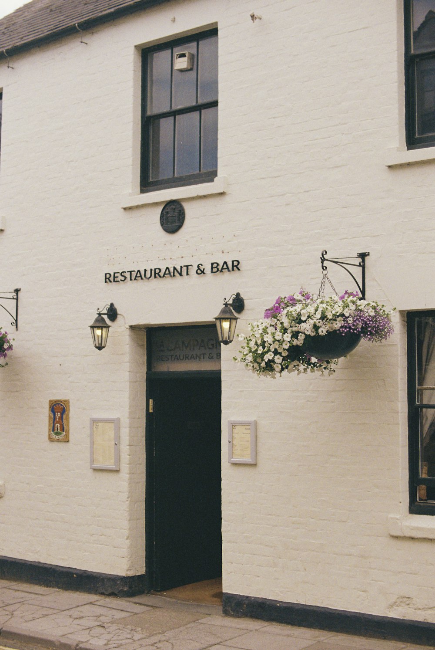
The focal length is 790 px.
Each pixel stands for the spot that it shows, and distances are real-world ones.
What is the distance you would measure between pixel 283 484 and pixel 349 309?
79.1 inches

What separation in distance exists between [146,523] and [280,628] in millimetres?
2192

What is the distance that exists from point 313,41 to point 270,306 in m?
2.61

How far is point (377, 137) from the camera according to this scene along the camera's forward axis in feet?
23.7

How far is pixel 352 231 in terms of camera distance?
24.1 feet

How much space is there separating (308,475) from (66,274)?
3987mm

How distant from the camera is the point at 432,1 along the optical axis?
718 cm

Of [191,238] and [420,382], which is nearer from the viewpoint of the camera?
[420,382]

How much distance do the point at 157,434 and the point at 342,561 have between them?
2.83 m

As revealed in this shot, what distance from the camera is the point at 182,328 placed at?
8.86 metres

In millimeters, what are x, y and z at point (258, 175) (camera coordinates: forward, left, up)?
(8016, -417, 1511)

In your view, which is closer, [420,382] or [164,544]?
[420,382]

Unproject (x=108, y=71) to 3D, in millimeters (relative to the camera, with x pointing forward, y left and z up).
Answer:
(9406, 1297, 3010)

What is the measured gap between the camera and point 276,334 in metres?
6.66

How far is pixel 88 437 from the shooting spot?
9.19 meters

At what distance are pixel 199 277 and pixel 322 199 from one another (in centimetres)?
162

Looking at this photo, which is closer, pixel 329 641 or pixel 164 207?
pixel 329 641

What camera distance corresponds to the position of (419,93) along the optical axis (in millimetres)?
7258

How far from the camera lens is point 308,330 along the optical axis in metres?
6.52

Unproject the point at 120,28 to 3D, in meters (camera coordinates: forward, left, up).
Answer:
(9.34, 1.14, 3.50)

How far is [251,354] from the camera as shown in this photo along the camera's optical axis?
6.84 meters
